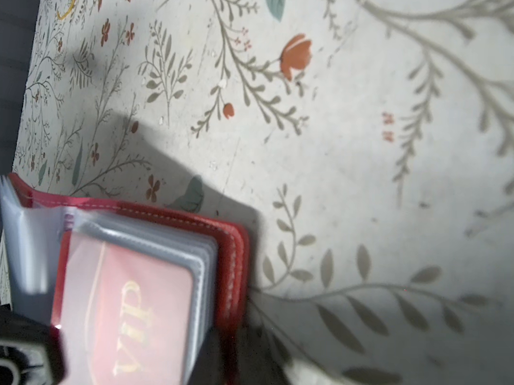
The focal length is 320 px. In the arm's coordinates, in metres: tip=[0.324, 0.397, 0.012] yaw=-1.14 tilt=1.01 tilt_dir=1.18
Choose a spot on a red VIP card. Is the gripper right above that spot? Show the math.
Red VIP card: pixel (122, 303)
Where the gripper would land: (236, 346)
Offset right in the picture ≈ -0.030 m
Offset up in the picture ≈ 0.009 m
Picture right, in the arm's axes = (cos(yaw), sin(yaw)) = (cos(-1.14), sin(-1.14)) = (0.418, -0.909)
Picture up, in the arm's axes = (-sin(yaw), cos(yaw)) = (0.909, 0.418)
Move = offset right * picture right + offset up * picture up = -0.030 * (0.418, -0.909) + 0.009 * (0.909, 0.418) = (-0.004, 0.031) m
Goal = tip + move = (0.324, 0.397) + (-0.004, 0.031) = (0.320, 0.428) m
Distance to move = sqrt((-0.004)^2 + 0.031^2) = 0.031 m
Lined up (within 0.02 m)? 0.031 >= 0.02, so no
